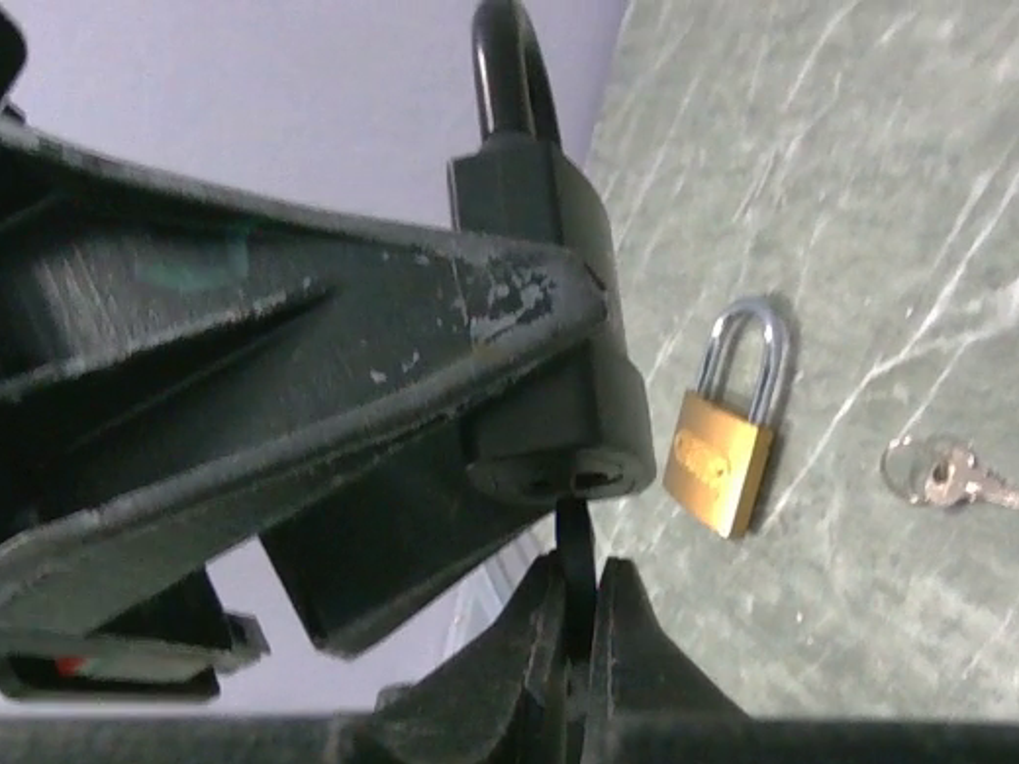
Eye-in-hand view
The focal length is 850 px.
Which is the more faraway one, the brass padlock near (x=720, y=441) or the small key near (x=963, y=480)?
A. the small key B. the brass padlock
B.
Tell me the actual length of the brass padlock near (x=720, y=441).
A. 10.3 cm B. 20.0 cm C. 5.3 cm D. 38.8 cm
A.
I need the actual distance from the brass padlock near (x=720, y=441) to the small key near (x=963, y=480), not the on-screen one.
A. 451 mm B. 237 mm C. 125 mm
C.
